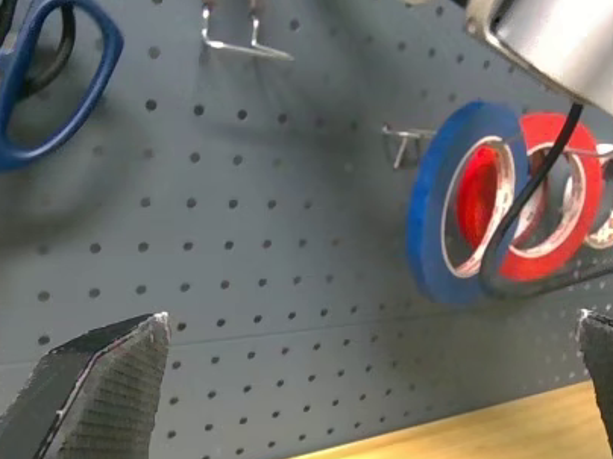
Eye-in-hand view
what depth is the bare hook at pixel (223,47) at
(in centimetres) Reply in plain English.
The camera is separated from the bare hook at pixel (223,47) by 32 cm.
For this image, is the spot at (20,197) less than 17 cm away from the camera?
No
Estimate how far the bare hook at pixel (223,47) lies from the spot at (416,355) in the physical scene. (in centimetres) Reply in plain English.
The actual distance between the spot at (416,355) and the bare hook at pixel (223,47) is close to 29 cm.
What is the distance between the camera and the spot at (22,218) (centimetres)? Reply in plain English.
The depth of the spot at (22,218) is 29 cm.
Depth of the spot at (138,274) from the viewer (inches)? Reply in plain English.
Measured from the camera, the spot at (138,274) is 13 in away.
